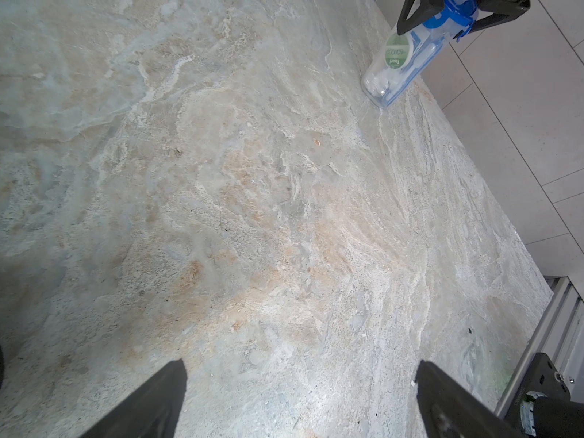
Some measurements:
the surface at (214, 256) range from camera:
237 mm
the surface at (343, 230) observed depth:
303 mm
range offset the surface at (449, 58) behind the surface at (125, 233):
338 mm
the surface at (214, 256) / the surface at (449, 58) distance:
650 mm
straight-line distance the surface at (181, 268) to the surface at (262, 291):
77 mm
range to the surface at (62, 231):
202 mm
